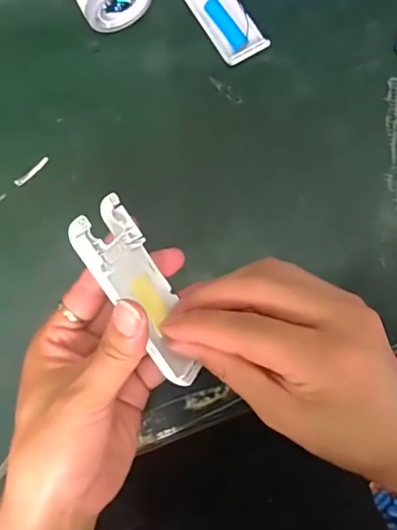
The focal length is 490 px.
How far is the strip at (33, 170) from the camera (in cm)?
39.7
